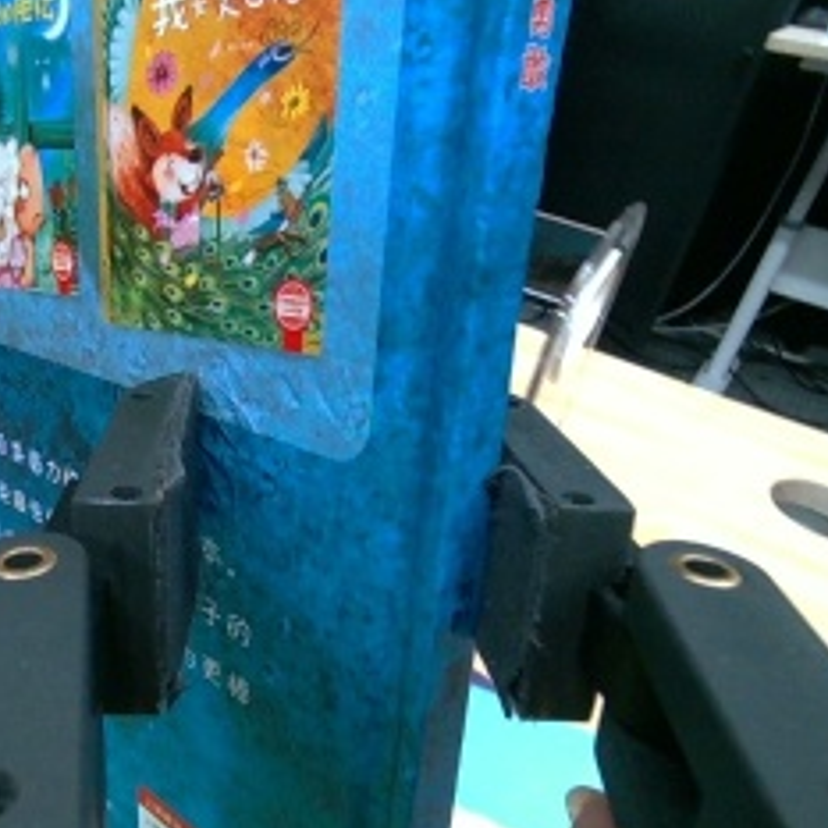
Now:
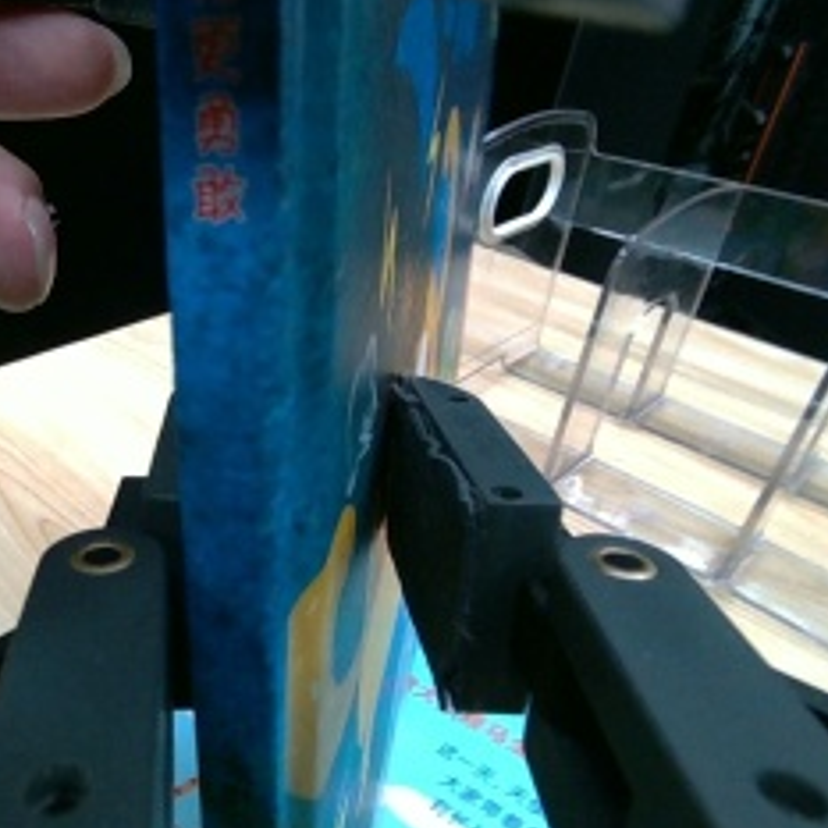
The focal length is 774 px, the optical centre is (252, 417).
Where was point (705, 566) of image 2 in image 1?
hidden
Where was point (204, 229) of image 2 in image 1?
moved
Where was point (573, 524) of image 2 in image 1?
hidden
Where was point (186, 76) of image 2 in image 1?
moved
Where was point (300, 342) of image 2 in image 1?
moved
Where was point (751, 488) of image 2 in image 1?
hidden
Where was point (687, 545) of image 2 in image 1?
hidden
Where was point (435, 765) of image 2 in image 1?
out of view
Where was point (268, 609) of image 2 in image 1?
moved
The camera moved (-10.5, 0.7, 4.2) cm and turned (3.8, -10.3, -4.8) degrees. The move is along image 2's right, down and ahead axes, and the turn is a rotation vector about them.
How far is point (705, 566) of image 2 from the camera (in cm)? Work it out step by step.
Same point in image 1: hidden, so can't triangulate
Depth ~ 32.2 cm
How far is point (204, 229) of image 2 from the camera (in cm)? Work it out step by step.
Same point in image 1: it moved, so can't triangulate
Depth ~ 5.7 cm
